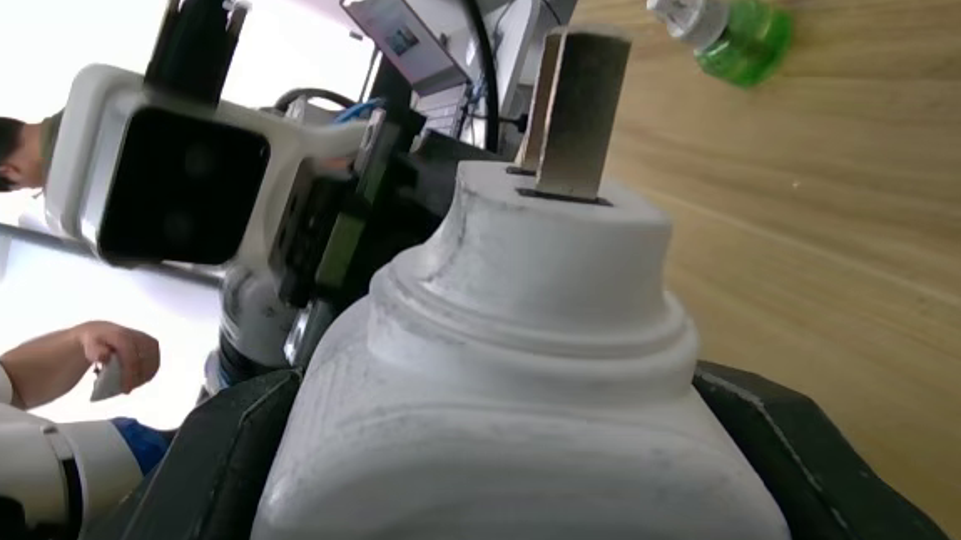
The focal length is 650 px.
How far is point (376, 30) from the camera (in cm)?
98.2
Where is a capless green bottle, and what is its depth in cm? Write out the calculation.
Pixel: (739, 37)
Opposite edges: (648, 4), (783, 56)
Apparent size = sqrt((783 - 648)^2 + (56 - 4)^2) = 145 px
Physical size ≈ 7.9 cm
Distance = focal length * physical size / apparent size = 650 * 7.9 / 145 = 35.4 cm
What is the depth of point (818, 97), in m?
0.318
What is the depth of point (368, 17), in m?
0.982
